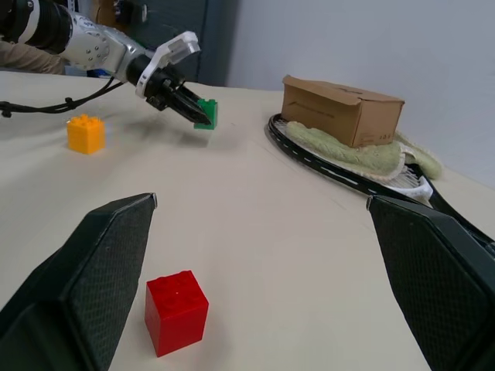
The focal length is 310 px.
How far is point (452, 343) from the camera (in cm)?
6.1
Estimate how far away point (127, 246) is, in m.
0.076
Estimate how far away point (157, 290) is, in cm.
18.4
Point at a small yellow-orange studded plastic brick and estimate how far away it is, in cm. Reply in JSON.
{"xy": [85, 129], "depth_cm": 36.7}
